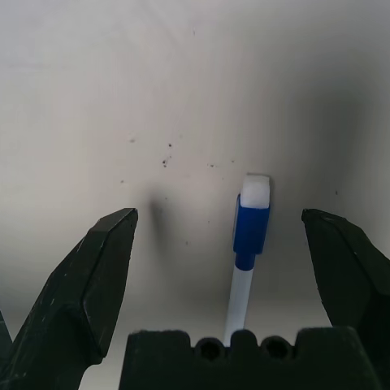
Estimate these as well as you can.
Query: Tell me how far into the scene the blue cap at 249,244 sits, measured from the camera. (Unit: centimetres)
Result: 14 centimetres
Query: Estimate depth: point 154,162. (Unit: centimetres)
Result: 13 centimetres
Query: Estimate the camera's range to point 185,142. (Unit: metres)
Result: 0.12 metres
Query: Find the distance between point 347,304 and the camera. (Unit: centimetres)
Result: 9 centimetres
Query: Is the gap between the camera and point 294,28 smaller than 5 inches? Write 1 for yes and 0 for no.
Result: 1
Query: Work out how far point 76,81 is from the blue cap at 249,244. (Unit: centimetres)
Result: 9 centimetres
